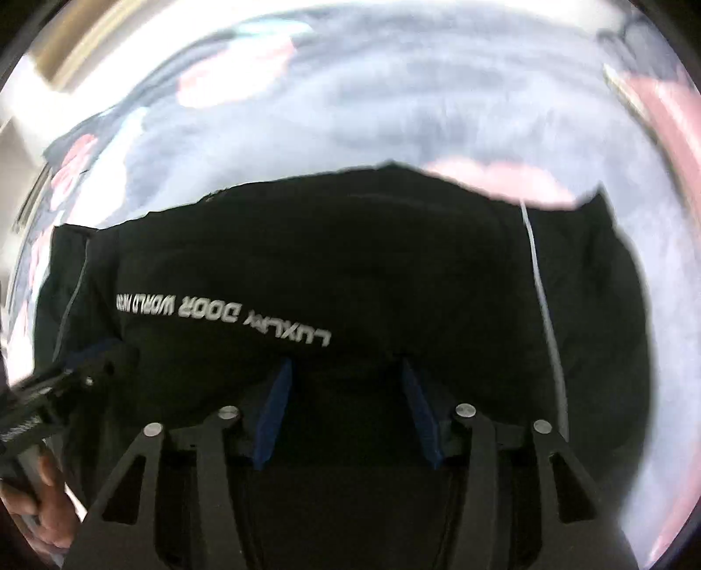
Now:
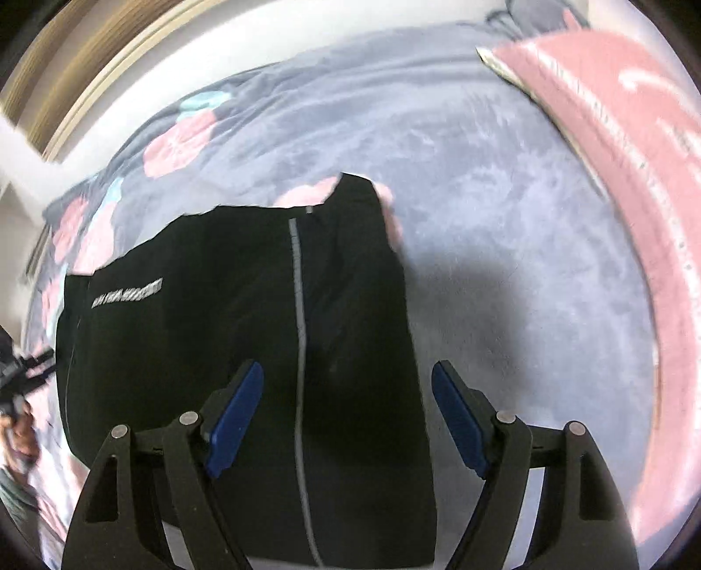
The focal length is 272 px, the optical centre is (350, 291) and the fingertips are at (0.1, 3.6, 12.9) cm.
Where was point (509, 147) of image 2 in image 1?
[652, 194]
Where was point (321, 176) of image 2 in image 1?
[493, 157]
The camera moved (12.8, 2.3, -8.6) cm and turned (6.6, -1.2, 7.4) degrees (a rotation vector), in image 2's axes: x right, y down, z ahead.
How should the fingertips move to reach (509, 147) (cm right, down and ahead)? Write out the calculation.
Same point in image 1: (652, 194)
Lens distortion: too large to triangulate
Estimated depth ~ 21.4 cm
Right of the camera ~ 16.3 cm
Down from the camera ~ -14.7 cm
Offset = (right, down, depth) - fingertips = (16.3, -14.7, 21.4) - (0.1, 3.6, 12.9) = (16.2, -18.3, 8.5) cm
Between the fingers? no
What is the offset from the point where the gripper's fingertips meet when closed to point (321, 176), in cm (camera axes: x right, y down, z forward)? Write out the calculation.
Same point in image 1: (493, 157)
Lens distortion: too large to triangulate
Estimated depth ~ 25.9 cm
Right of the camera ~ -2.9 cm
Down from the camera ~ -11.7 cm
Offset = (right, down, depth) - fingertips = (-2.9, -11.7, 25.9) - (0.1, 3.6, 12.9) = (-3.0, -15.3, 13.0) cm
Between the fingers? no
